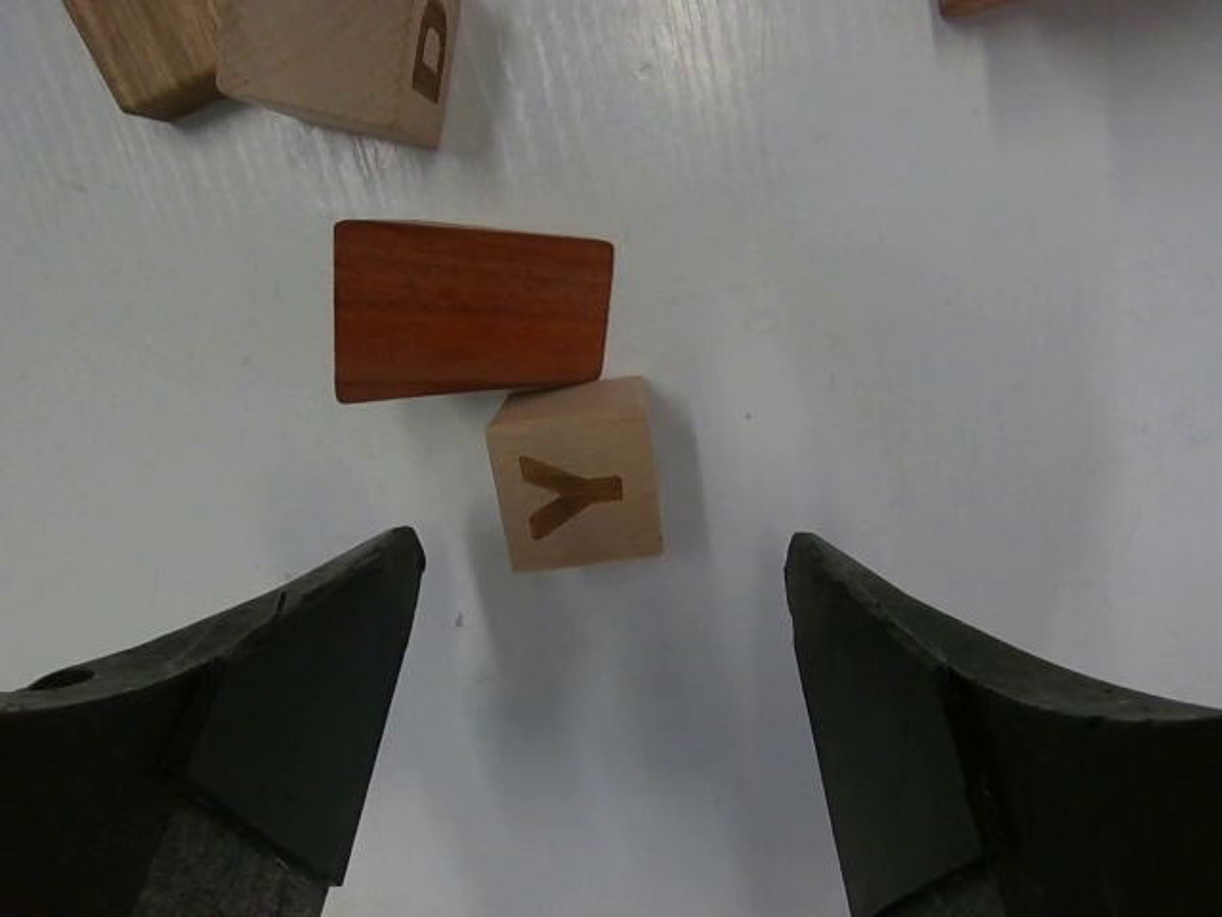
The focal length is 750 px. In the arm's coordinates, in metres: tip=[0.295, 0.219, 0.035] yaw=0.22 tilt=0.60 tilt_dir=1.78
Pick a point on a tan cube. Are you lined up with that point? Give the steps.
Tan cube: pixel (569, 449)
Spot straight below the gripper: (599, 547)
Gap right in the image ≈ -0.004 m
Gap up in the image ≈ 0.021 m
Image right, in the arm's axes = (cos(yaw), sin(yaw)) = (cos(0.22), sin(0.22)) = (0.976, 0.218)
Image up, in the arm's axes = (-sin(yaw), cos(yaw)) = (-0.218, 0.976)
Move = gap right · image right + gap up · image up = -0.004 · (0.976, 0.218) + 0.021 · (-0.218, 0.976) = (-0.008, 0.020) m
Target = tip + move = (0.295, 0.219) + (-0.008, 0.020) = (0.287, 0.239) m
Distance to move = √((-0.008)² + 0.020²) = 0.022 m
Lined up (within 0.02 m)? 0.022 ≥ 0.02, so no
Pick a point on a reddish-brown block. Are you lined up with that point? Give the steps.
Reddish-brown block: pixel (447, 310)
Spot straight below the gripper: (599, 547)
Gap right in the image ≈ -0.025 m
Gap up in the image ≈ 0.047 m
Image right, in the arm's axes = (cos(yaw), sin(yaw)) = (cos(0.22), sin(0.22)) = (0.976, 0.218)
Image up, in the arm's axes = (-sin(yaw), cos(yaw)) = (-0.218, 0.976)
Move = gap right · image right + gap up · image up = -0.025 · (0.976, 0.218) + 0.047 · (-0.218, 0.976) = (-0.035, 0.040) m
Target = tip + move = (0.295, 0.219) + (-0.035, 0.040) = (0.260, 0.259) m
Distance to move = √((-0.035)² + 0.040²) = 0.053 m
Lined up (within 0.02 m)? 0.053 ≥ 0.02, so no
